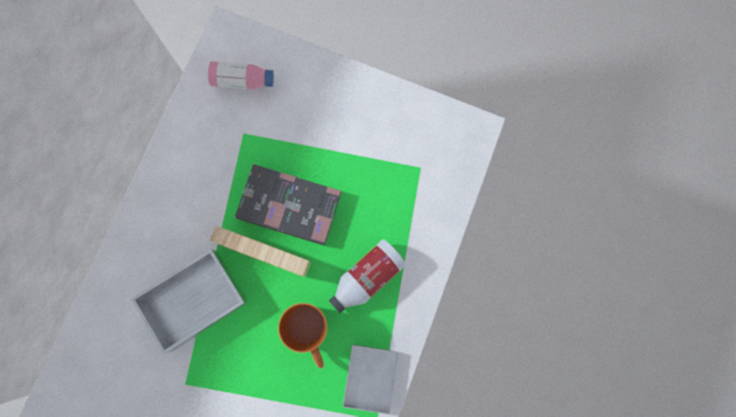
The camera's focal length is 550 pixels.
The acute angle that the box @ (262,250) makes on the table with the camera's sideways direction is 21 degrees.
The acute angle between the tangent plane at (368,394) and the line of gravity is 90 degrees.
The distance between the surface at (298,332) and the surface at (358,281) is 14.3cm.
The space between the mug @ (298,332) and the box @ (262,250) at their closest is 4.5cm.
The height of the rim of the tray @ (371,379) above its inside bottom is 1.7cm.
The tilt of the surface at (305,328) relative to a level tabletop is 0 degrees.
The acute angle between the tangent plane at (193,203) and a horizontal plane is 0 degrees.
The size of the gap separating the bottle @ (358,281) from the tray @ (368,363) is 5.7cm.
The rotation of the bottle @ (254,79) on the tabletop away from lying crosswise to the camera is 4 degrees.
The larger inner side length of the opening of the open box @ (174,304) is 13.9cm.
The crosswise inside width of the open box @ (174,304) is 9.5cm.
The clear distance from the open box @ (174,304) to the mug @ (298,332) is 7.0cm.
